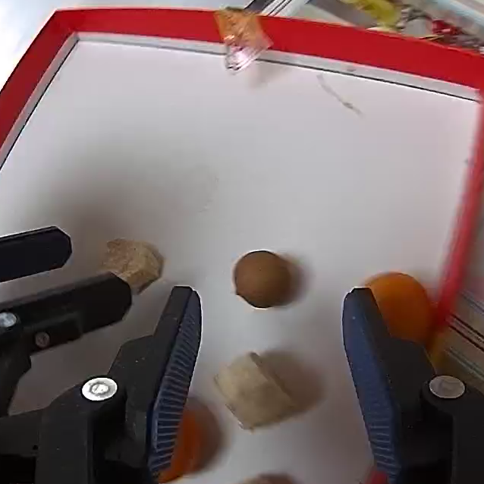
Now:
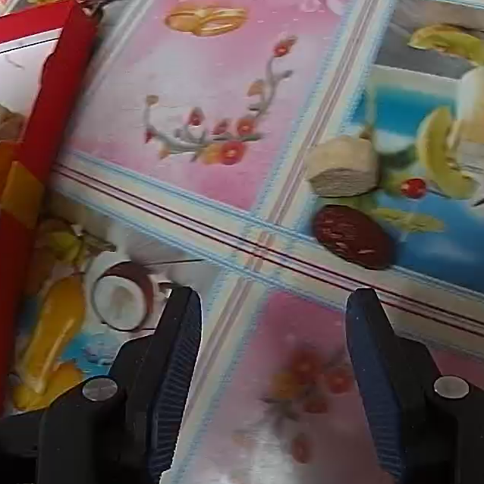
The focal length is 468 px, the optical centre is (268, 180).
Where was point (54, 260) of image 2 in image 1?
hidden
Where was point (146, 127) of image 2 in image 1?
out of view
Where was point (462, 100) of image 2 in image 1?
out of view
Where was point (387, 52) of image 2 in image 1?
out of view
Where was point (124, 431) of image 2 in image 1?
on the gripper
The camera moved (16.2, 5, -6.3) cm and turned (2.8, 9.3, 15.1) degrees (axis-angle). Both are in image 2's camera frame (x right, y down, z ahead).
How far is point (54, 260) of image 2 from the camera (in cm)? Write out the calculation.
Same point in image 1: hidden, so can't triangulate
Depth by eye: about 20.5 cm
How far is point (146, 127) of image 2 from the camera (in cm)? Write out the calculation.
Same point in image 1: out of view, so can't triangulate
Depth by eye: about 22.3 cm
